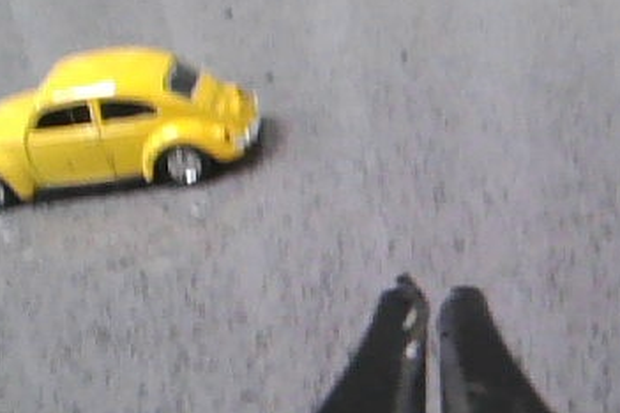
The left/right gap between the gripper fingers and the yellow beetle at (120,113) measures 0.103 meters to the left.
